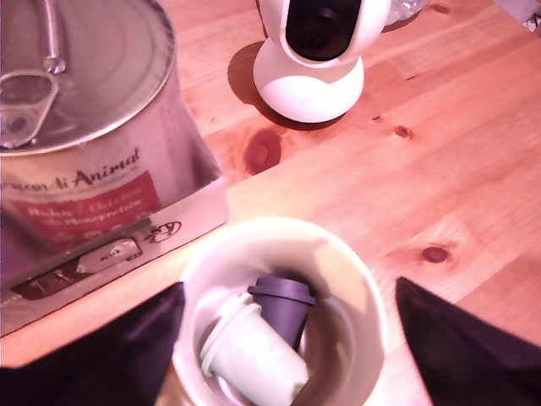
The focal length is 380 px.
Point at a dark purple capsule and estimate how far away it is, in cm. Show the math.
Pixel: (284, 305)
Opposite edges: (262, 277), (305, 323)
Span in pixels = √((305 − 262)² + (323 − 277)²) = 63 px
True span ≈ 3.0 cm
Distance = focal length × true span / span in pixels = 380 × 3.0 / 63 = 18.1 cm
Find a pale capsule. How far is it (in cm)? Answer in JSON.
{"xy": [254, 359], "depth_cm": 15.2}
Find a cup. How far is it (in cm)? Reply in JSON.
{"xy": [279, 227], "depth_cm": 16.9}
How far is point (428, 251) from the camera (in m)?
0.24
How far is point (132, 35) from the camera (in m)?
0.15
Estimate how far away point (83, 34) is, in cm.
14.7
